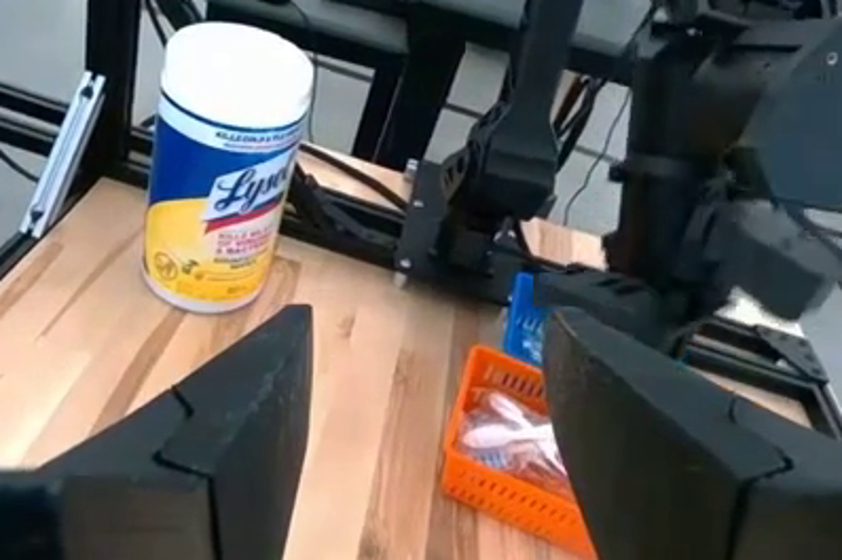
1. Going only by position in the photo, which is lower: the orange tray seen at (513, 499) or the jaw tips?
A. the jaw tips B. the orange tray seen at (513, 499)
B. the orange tray seen at (513, 499)
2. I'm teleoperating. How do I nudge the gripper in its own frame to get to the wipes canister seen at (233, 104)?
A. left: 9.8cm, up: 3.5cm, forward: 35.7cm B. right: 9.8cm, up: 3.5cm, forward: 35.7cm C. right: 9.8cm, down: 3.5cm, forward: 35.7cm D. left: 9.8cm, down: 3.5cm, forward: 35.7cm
D. left: 9.8cm, down: 3.5cm, forward: 35.7cm
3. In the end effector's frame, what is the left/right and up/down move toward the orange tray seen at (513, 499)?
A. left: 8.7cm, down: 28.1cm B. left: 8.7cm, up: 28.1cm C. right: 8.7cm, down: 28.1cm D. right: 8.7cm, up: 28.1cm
C. right: 8.7cm, down: 28.1cm
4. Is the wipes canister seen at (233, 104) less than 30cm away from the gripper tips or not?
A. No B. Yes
A. No
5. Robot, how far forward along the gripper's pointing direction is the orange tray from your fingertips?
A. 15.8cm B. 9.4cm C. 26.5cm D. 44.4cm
C. 26.5cm
